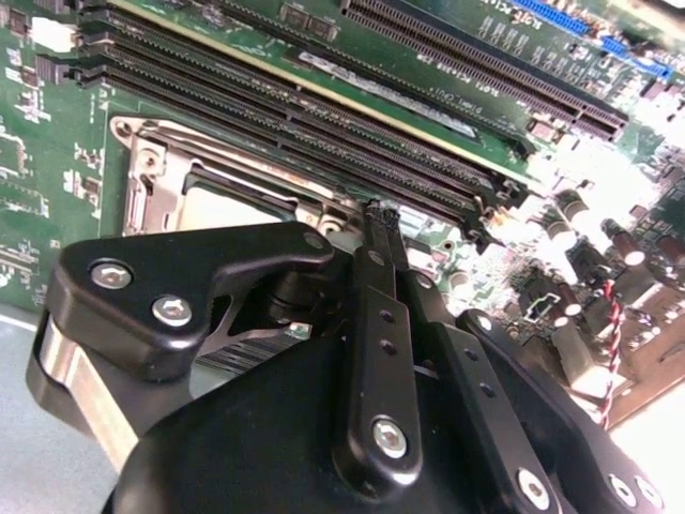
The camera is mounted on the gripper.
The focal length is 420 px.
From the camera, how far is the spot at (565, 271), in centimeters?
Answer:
16.6
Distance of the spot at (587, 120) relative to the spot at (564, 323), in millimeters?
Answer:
92
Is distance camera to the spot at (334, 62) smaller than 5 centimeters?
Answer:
no
